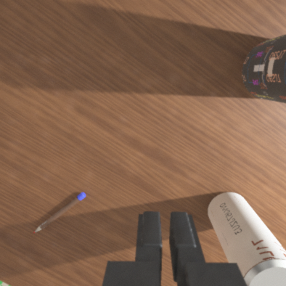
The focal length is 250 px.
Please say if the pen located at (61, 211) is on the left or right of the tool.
Left.
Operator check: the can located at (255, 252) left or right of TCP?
Right.
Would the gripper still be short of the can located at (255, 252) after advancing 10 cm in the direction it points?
No.
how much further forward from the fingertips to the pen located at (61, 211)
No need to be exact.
Approximately 0.16 m.
